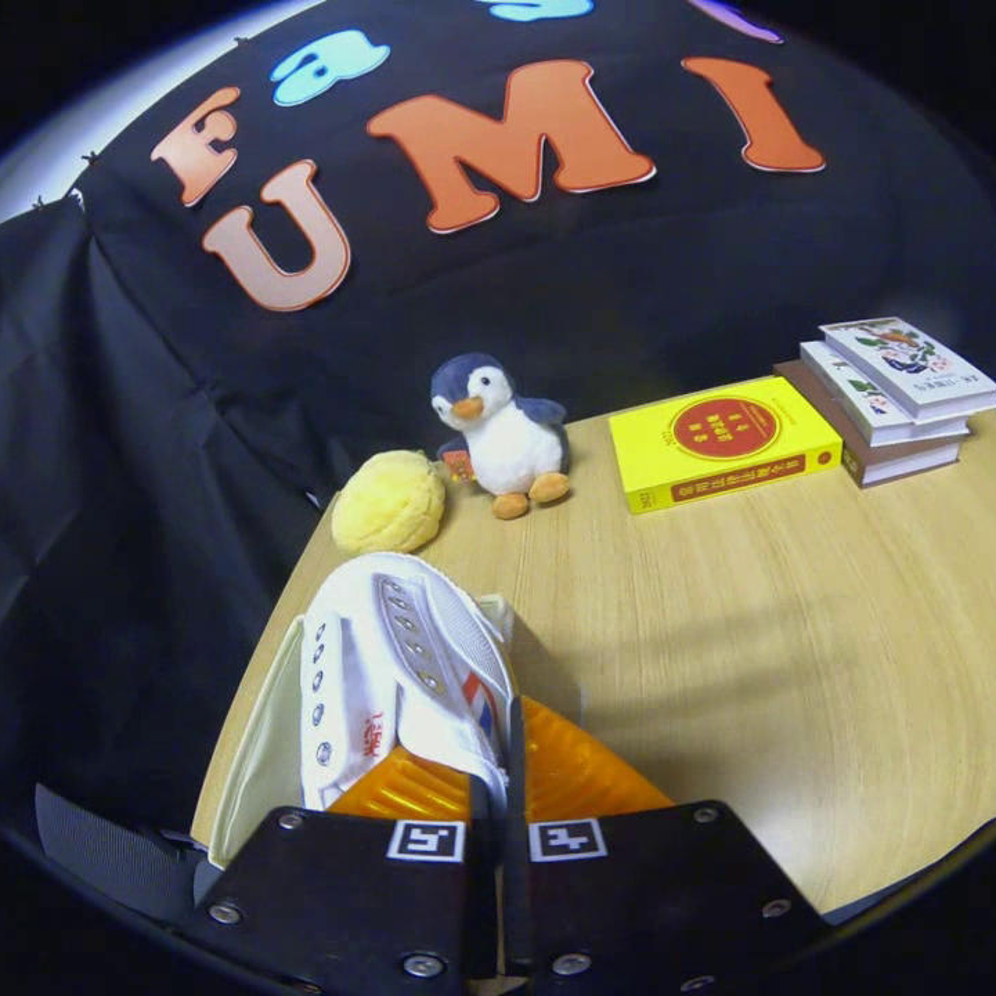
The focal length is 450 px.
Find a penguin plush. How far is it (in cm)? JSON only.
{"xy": [515, 437], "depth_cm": 53.3}
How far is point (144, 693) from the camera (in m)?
0.677
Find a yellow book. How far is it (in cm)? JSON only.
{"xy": [718, 440], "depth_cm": 47.5}
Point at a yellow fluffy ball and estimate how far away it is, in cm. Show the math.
Location: (392, 500)
Opposite edges: (336, 502), (444, 502)
Apparent size = 444 - 336 = 108 px
Real size ~ 14.0 cm
Distance from the camera = focal length * real size / apparent size = 450 * 14.0 / 108 = 58.3 cm
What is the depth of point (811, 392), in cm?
47.6
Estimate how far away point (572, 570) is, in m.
0.470
